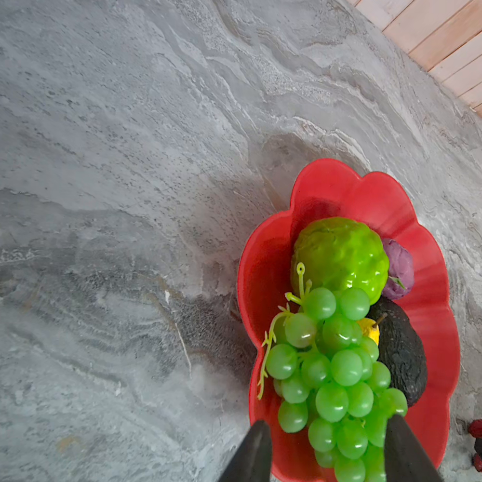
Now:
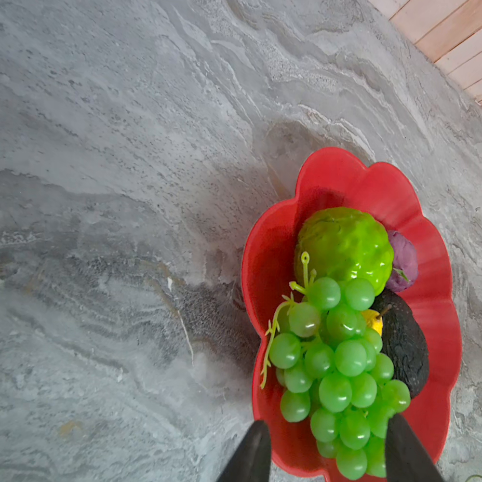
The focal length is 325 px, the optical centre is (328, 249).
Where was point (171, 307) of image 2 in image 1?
[168, 320]
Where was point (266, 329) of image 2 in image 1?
[263, 341]
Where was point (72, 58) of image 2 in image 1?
[70, 78]
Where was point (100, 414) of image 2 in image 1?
[99, 428]
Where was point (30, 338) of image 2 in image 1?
[28, 354]
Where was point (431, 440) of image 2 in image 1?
[431, 447]
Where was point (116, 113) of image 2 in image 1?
[113, 131]
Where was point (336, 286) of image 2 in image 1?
[331, 296]
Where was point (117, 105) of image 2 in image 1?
[114, 122]
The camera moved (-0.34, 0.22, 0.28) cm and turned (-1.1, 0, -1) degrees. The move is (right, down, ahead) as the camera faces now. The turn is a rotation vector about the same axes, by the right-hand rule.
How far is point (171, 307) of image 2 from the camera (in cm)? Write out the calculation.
Same point in image 1: (168, 320)
Lens distortion: small, but non-square pixels can throw off triangulation
Estimated depth ≈ 19.9 cm
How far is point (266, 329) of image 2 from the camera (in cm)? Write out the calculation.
Same point in image 1: (263, 341)
Lens distortion: small, but non-square pixels can throw off triangulation
Estimated depth ≈ 18.8 cm
